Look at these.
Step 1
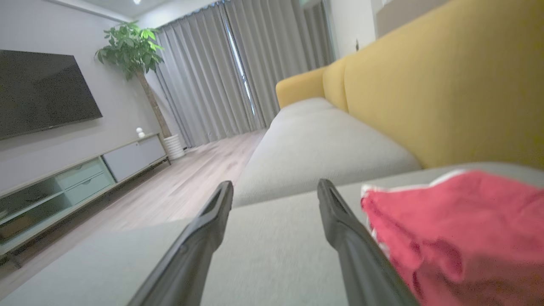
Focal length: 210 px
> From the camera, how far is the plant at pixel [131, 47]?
2.68 m
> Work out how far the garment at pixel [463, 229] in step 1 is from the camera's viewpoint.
0.15 m
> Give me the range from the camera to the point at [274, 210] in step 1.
0.40 m
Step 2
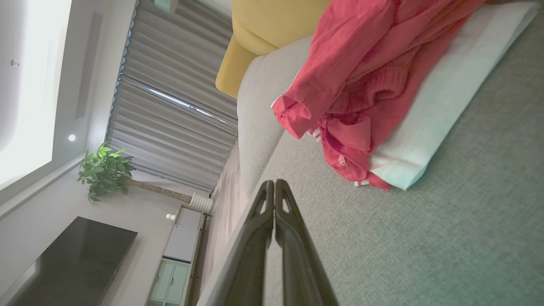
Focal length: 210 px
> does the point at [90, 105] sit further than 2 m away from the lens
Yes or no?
yes
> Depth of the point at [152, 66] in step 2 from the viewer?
3.16 m
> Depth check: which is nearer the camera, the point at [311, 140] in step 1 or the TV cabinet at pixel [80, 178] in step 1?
the point at [311, 140] in step 1
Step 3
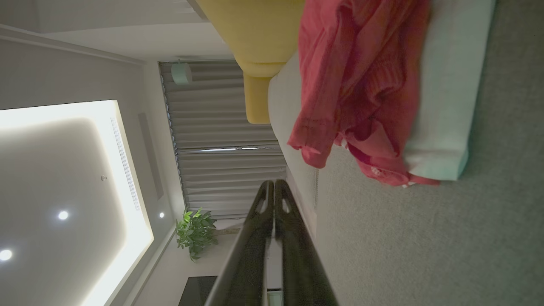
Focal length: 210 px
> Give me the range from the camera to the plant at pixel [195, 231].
3.38 m
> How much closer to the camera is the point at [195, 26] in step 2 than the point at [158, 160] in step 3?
0.70 m
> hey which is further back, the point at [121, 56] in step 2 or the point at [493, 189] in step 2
the point at [121, 56] in step 2
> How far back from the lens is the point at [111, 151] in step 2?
3.10 m
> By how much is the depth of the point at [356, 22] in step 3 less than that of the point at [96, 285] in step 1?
0.22 m
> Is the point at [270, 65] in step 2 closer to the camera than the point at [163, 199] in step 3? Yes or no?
yes
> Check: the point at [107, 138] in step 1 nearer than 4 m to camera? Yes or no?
yes
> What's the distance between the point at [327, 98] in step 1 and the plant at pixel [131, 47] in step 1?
2.62 m
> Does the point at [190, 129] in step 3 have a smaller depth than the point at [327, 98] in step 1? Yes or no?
no
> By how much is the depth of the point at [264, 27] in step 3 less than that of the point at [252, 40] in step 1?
2.63 m
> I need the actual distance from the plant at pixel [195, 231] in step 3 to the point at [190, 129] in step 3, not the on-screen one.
1.75 m
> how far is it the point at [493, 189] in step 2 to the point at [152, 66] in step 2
3.96 m
